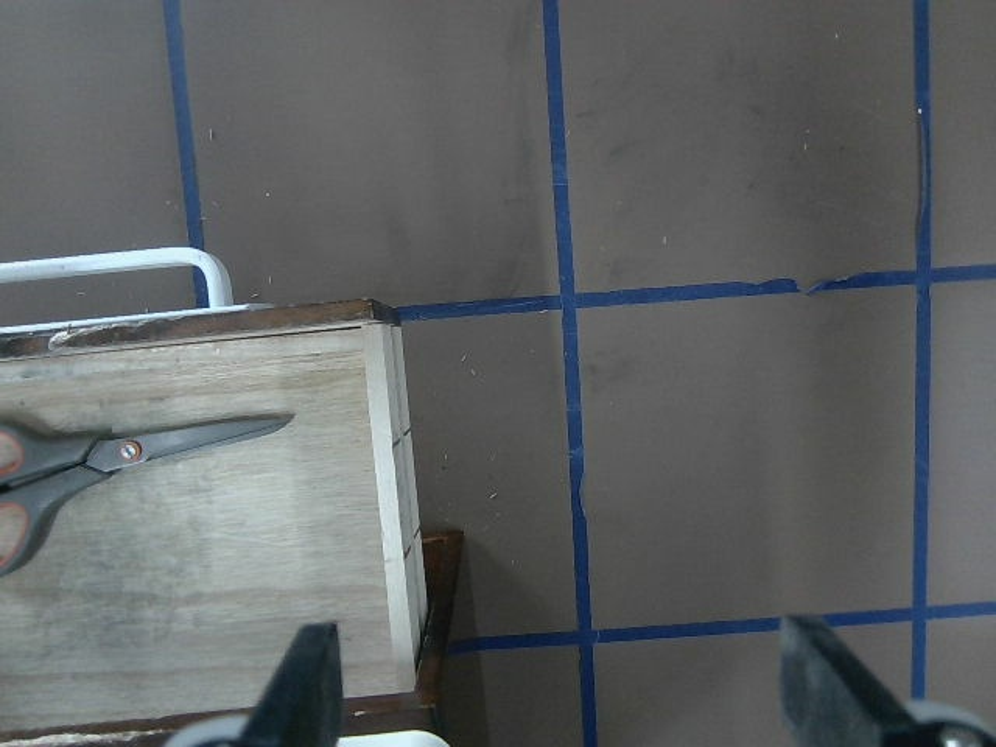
How would you describe where the handle located at (171, 256) is, relative to the fingers, on all three gripper axes? Use a full sentence.
=> Using the gripper's own axes, the move from the fingertips to the handle located at (171, 256) is 166 millimeters left, 95 millimeters up and 184 millimeters forward.
How far across, left or right, is the scissors from the jaws? Use a full sentence.
=> To be in line with the scissors, the fingertips should slide 246 millimeters left.
Tell me the distance from the camera to the scissors. Use a full sentence.
=> The range from the camera to the scissors is 366 millimeters.
